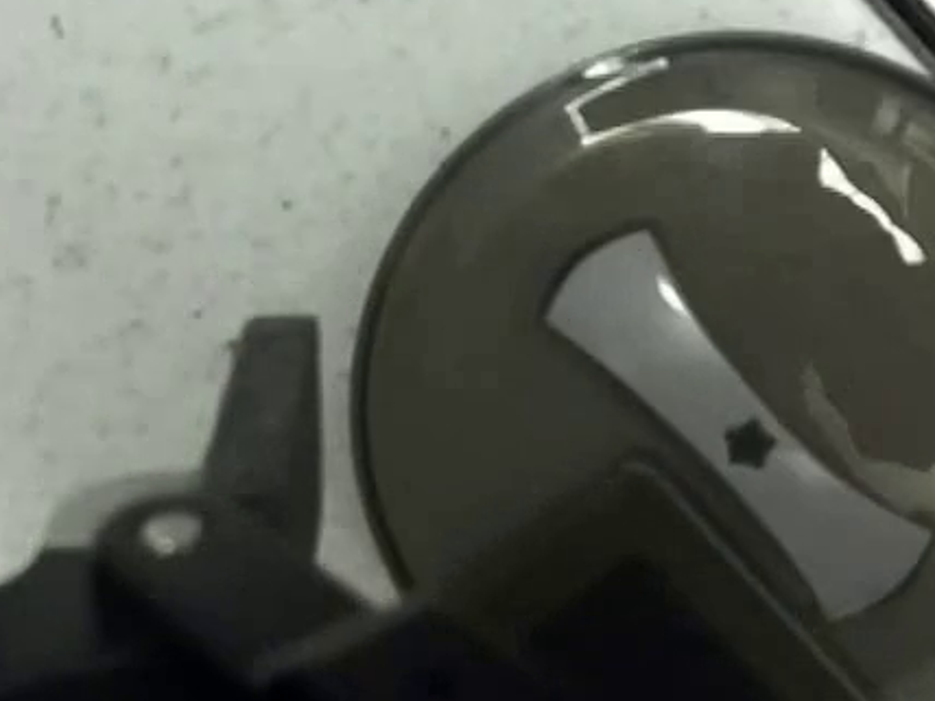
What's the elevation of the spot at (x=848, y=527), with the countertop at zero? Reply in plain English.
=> Its height is 21 mm.
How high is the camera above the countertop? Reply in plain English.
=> It's 237 mm up.
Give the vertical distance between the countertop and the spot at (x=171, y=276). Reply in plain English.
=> It's 0 mm up.
